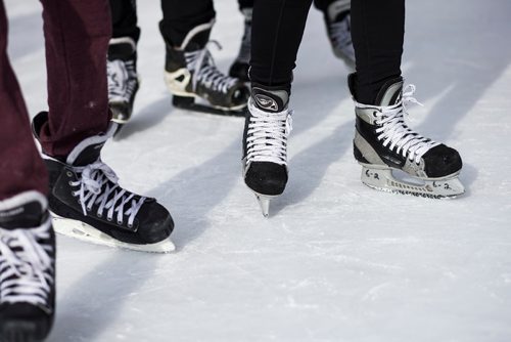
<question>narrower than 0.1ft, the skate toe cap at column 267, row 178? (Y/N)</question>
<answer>N</answer>
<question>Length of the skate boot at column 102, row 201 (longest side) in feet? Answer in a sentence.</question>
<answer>The estimated length of the skate boot at column 102, row 201 is 1.1ft.</answer>
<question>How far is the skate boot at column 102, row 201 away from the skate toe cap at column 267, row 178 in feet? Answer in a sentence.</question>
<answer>Going straight from the skate boot at column 102, row 201 to the skate toe cap at column 267, row 178 covers 1.1ft.</answer>
